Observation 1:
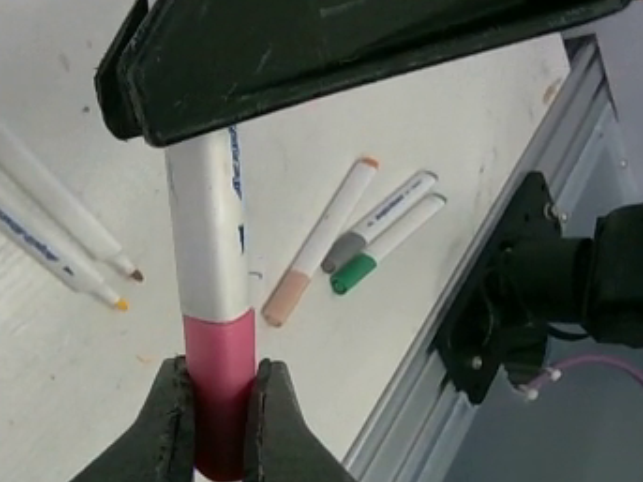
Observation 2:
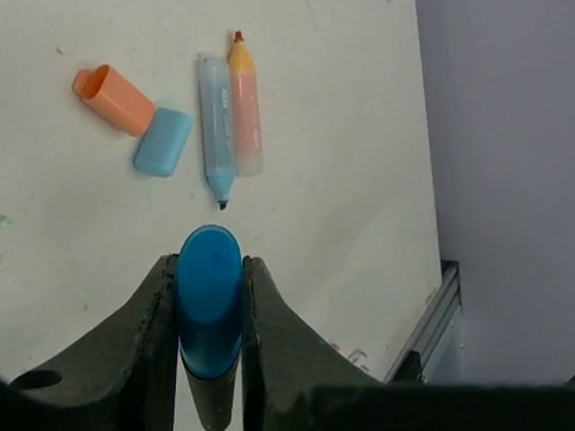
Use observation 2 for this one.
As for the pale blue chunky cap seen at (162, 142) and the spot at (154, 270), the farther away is the pale blue chunky cap seen at (162, 142).
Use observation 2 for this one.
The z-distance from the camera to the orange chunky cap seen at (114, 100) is 11 inches.
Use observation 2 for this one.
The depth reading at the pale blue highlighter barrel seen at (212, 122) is 14 inches.
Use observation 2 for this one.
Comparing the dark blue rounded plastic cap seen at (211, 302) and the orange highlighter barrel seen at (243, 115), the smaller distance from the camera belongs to the dark blue rounded plastic cap.
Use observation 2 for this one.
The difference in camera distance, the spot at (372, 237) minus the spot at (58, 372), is 21 inches.
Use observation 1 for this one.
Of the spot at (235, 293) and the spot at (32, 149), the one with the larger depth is the spot at (32, 149).
